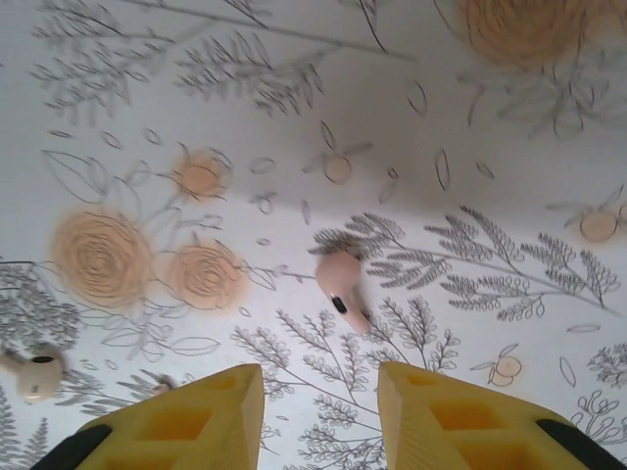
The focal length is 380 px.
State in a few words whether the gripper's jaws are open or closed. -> Open, with a gap
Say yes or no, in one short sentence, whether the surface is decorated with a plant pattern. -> Yes, it is decorated with flowers and leafy sprigs.
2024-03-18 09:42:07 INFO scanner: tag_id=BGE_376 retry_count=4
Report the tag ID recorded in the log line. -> BGE_376
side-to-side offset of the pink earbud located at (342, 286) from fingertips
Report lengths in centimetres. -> right by 0.9cm
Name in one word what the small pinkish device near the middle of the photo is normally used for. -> Listening
